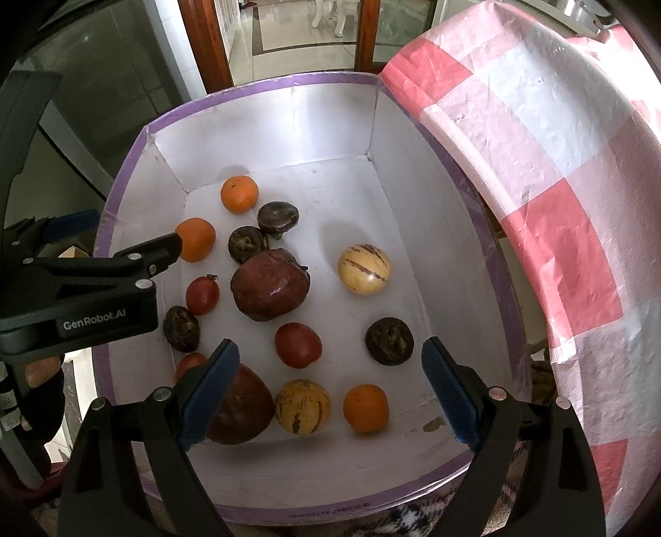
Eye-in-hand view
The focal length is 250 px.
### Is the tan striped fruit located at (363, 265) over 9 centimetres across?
nope

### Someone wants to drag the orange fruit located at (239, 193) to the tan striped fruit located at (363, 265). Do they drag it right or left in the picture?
right

